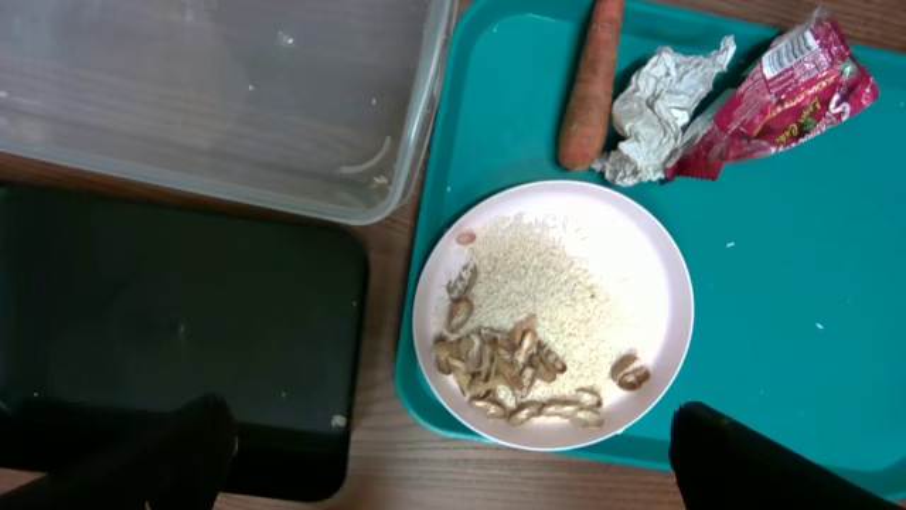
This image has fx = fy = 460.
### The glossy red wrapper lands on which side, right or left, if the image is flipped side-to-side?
left

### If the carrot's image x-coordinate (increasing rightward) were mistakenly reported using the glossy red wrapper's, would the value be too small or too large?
too large

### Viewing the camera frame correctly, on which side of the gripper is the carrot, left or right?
right

